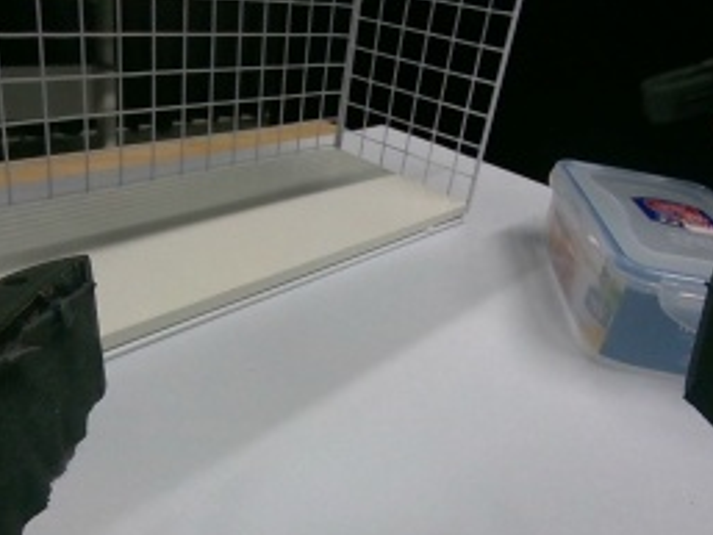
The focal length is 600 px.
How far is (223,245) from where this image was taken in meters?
0.383

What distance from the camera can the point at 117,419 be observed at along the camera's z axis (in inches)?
10.04

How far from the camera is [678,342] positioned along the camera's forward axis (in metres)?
0.333

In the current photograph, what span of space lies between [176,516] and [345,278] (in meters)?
0.205

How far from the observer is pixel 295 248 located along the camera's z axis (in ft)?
1.304

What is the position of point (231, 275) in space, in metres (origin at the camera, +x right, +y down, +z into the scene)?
(-0.074, 0.005, 0.355)

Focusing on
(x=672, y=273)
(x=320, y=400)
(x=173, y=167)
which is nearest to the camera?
(x=320, y=400)

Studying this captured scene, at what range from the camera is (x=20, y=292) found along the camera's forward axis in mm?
74

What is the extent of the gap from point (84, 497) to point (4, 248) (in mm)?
182

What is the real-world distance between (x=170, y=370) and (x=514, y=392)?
0.176 meters

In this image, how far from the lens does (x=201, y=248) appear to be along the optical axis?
1.232ft

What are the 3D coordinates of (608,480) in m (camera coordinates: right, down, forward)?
(0.113, 0.096, 0.273)

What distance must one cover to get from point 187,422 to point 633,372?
0.252m

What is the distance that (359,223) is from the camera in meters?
0.446

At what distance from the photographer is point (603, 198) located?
0.415 meters

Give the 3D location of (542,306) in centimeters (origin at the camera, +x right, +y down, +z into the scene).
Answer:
(12.4, 2.6, 40.8)

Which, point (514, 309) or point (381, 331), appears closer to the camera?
point (381, 331)

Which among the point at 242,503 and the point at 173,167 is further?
the point at 173,167

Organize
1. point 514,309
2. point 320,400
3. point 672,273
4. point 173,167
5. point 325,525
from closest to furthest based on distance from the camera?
point 325,525, point 320,400, point 672,273, point 514,309, point 173,167

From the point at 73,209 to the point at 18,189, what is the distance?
0.068 meters

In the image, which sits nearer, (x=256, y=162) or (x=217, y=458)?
(x=217, y=458)

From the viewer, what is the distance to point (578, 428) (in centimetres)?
30.2

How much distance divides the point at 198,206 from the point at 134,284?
0.362 ft
